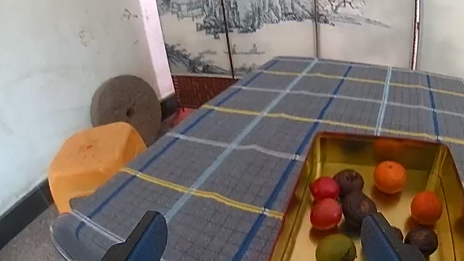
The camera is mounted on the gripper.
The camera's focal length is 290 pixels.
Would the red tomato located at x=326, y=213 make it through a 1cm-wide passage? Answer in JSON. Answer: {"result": false}
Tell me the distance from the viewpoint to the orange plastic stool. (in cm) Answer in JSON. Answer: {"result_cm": 75.4}
